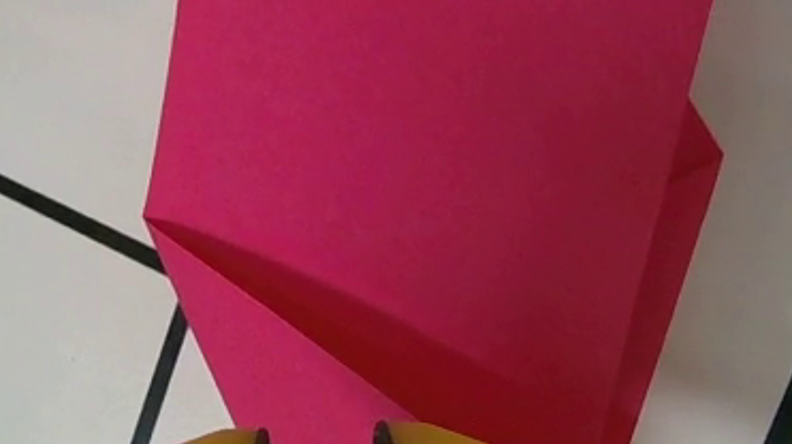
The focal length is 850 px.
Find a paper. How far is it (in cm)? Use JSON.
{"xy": [436, 165], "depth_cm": 12.3}
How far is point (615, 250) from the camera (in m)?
0.110
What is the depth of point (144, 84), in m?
0.169
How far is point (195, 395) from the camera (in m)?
0.162
